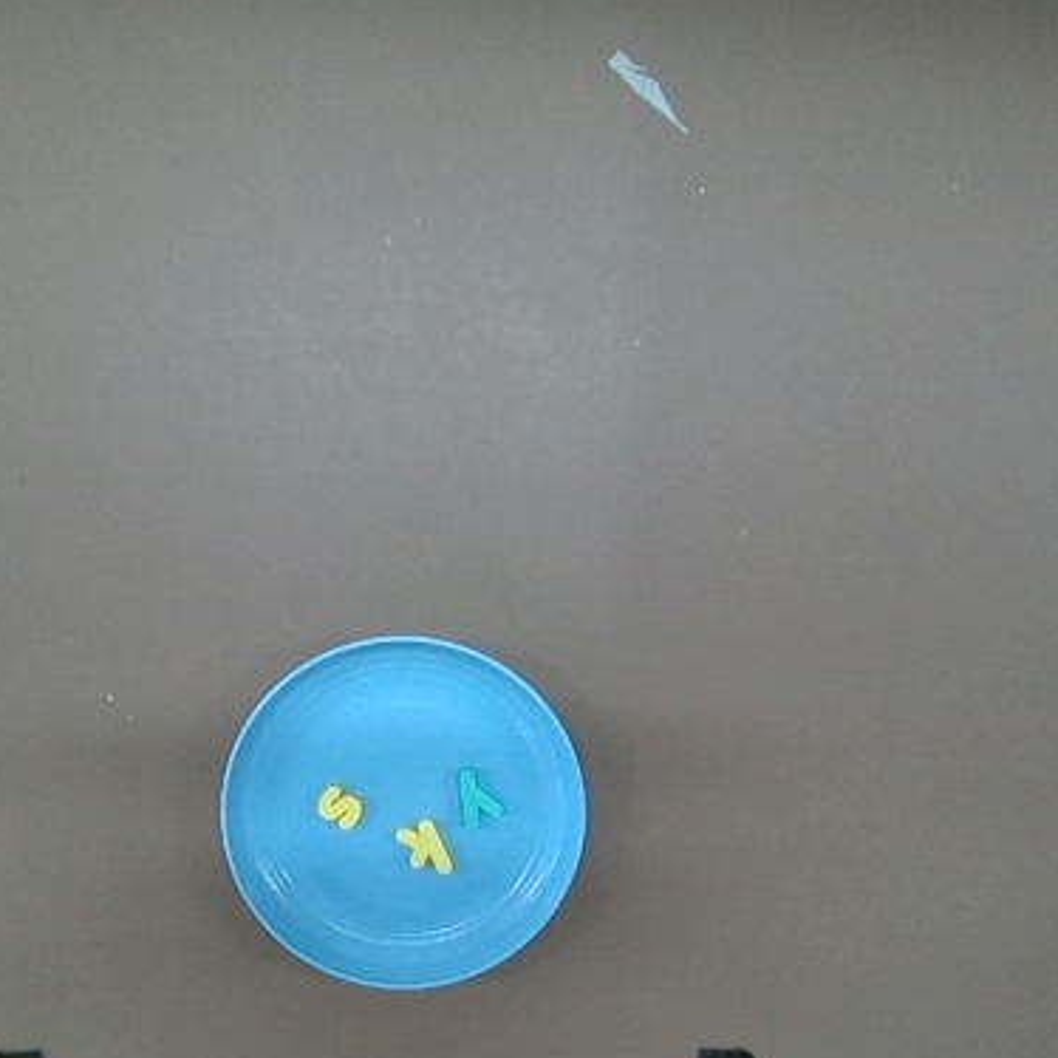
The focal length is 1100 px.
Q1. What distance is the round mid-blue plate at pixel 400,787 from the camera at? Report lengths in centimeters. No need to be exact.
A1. Around 61 cm

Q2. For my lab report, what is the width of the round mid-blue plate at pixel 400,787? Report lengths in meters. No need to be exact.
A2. Around 0.20 m

